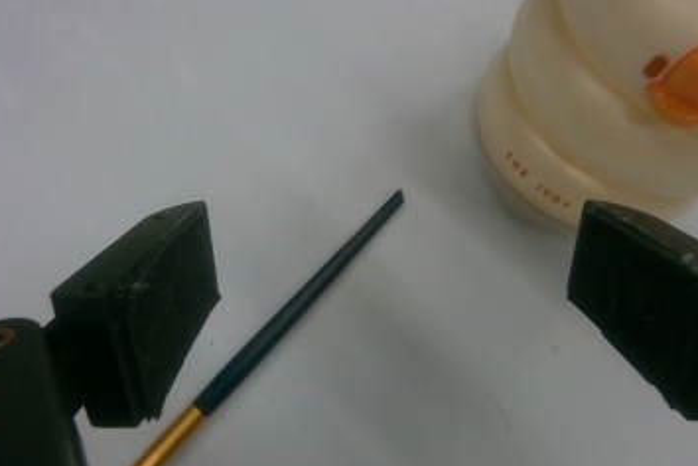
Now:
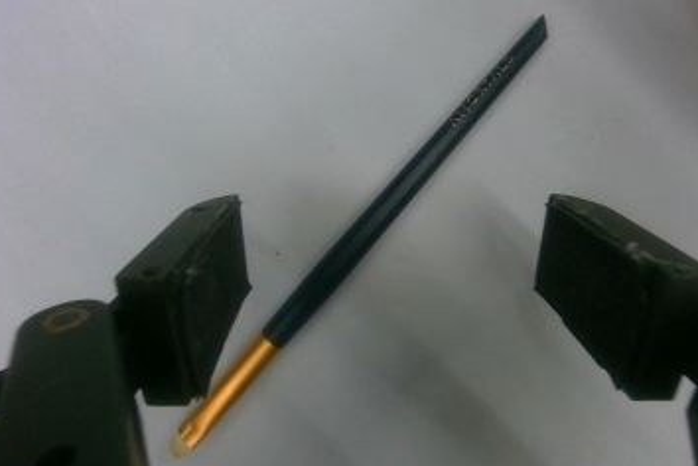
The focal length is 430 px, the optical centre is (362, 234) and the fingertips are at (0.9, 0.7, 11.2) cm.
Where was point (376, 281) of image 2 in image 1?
[291, 362]
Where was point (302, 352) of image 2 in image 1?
[226, 426]
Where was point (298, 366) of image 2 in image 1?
[221, 435]
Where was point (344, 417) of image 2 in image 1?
out of view
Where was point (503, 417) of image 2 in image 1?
out of view
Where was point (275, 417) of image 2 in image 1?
out of view
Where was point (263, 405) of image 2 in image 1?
out of view
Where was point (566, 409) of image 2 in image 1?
out of view
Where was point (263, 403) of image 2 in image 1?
out of view
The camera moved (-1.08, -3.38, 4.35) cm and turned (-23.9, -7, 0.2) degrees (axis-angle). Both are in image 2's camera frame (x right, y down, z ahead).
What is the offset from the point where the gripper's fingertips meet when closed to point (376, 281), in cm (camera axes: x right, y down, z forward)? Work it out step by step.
In image 1: (291, 362)
Lens distortion: small
Corrected for the turn = (291, 362) rotated by (23.9, 7, -0.2) degrees = (346, 178)
Parallax in y = 178 - 281 = -103 px
Pixels from centre = 178 - 234 = -56 px
Depth = (focal length * move down - pixels from centre * move ahead) / parallax = (430 * (-3.38) - (-56) * 4.35) / (-103) = (-1453.4 - (-243.6)) / (-103) = -1209.8 / (-103) = 11.7 cm
Right of the camera = (x - centre x) * depth / focal length = (376 - 362) * 11.7 / 430 = 0.4 cm
Down from the camera = (y - centre y) * depth / focal length = (281 - 234) * 11.7 / 430 = 1.3 cm
Offset = (right, down, depth) - fingertips = (0.4, 1.3, 11.7) - (0.9, 0.7, 11.2) = (-0.5, 0.6, 0.5) cm
Is that point where the fingertips would close? yes
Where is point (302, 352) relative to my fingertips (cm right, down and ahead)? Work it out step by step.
In image 1: (226, 426)
Lens distortion: small
Corrected for the turn = (226, 426) rotated by (23.9, 7, -0.2) degrees = (292, 233)
Parallax in y = 233 - 352 = -119 px
Pixels from centre = 233 - 234 = -1 px
Depth = (focal length * move down - pixels from centre * move ahead) / parallax = (430 * (-3.38) - (-1) * 4.35) / (-119) = (-1453.4 - (-4.35)) / (-119) = -1449.05 / (-119) = 12.2 cm
Right of the camera = (x - centre x) * depth / focal length = (302 - 362) * 12.2 / 430 = -1.7 cm
Down from the camera = (y - centre y) * depth / focal length = (352 - 234) * 12.2 / 430 = 3.3 cm
Offset = (right, down, depth) - fingertips = (-1.7, 3.3, 12.2) - (0.9, 0.7, 11.2) = (-2.6, 2.6, 1.0) cm
Is that point where the fingertips would close? no
